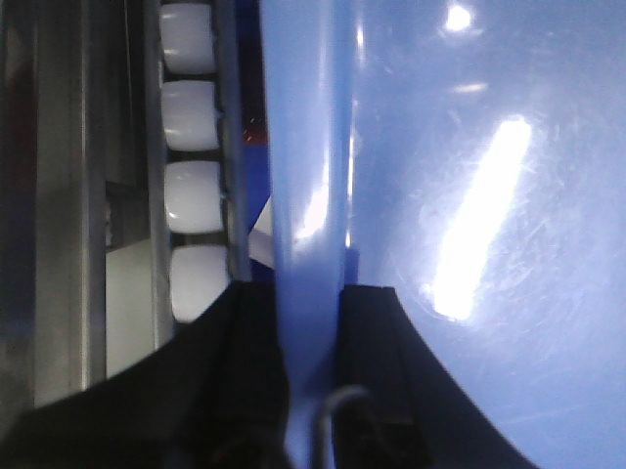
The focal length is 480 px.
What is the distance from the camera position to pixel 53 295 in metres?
0.207

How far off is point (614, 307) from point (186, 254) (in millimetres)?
168

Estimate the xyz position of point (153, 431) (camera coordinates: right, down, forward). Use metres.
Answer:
(-0.018, 0.026, 0.059)

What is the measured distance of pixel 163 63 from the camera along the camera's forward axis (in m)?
0.222

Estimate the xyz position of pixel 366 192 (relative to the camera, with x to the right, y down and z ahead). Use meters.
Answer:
(0.024, -0.008, 0.179)

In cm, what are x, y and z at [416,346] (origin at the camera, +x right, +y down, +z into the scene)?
(2.1, 2.4, 8.8)

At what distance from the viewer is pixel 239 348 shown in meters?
0.088

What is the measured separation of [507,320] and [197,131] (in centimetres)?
15.0

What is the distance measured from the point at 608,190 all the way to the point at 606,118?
0.96 inches

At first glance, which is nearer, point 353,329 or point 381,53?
point 353,329

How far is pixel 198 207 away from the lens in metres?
0.212

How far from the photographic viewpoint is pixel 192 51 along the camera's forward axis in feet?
0.720

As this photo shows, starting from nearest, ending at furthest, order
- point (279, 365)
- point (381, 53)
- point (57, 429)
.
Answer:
point (57, 429) < point (279, 365) < point (381, 53)

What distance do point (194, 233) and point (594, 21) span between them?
0.171 metres

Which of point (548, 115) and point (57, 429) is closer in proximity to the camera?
point (57, 429)

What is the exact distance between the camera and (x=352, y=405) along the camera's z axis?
0.255ft

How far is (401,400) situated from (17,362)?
0.623 ft

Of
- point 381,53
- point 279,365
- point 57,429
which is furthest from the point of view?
point 381,53

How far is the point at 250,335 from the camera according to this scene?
0.300ft

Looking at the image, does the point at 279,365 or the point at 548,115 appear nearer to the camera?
the point at 279,365

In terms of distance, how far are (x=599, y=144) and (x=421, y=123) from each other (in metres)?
0.061

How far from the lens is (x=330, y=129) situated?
0.095m

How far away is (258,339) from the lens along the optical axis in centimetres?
9.0
